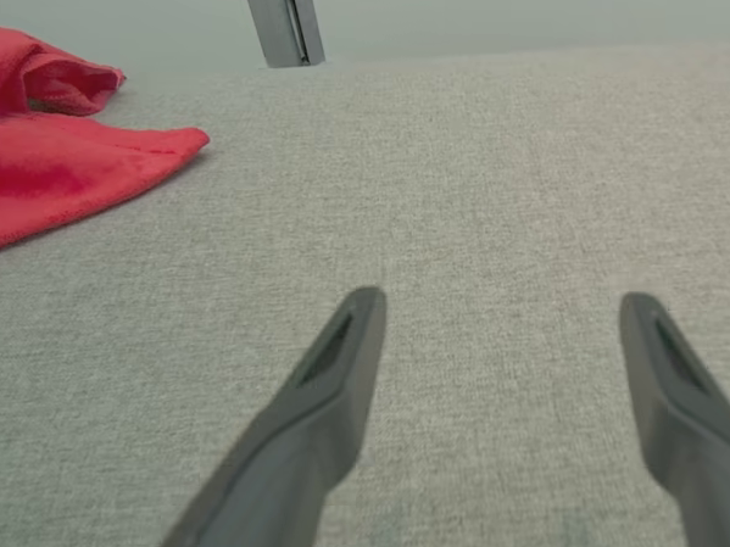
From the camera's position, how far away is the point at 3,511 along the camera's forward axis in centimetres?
17.5

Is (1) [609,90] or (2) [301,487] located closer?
(2) [301,487]

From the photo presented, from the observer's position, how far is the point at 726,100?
0.913 ft

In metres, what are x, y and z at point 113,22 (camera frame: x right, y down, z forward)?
(-0.249, -0.255, 0.675)

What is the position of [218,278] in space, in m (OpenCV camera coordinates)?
(-0.049, 0.002, 0.226)

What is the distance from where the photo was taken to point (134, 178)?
275 millimetres

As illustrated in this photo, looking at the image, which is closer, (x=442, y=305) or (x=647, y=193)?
(x=442, y=305)

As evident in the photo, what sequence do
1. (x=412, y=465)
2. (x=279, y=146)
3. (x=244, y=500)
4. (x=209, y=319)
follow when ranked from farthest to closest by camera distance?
1. (x=279, y=146)
2. (x=209, y=319)
3. (x=412, y=465)
4. (x=244, y=500)

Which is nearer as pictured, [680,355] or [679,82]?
[680,355]

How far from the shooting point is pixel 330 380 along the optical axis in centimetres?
8.8

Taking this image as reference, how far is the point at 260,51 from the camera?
0.68 m

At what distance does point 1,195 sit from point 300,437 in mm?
250

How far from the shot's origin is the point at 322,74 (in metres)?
0.37

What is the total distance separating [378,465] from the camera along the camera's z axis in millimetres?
162

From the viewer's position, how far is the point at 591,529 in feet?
0.46

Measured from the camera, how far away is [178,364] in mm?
200

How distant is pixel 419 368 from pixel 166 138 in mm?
172

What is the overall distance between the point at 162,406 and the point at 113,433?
14mm

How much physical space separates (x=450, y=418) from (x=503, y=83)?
22.5 centimetres

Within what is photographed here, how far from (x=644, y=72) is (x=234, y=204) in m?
0.23

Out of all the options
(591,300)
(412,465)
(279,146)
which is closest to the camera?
(412,465)

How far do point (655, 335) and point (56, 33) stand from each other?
2.430 feet

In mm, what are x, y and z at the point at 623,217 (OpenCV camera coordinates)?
(99, -22, 218)
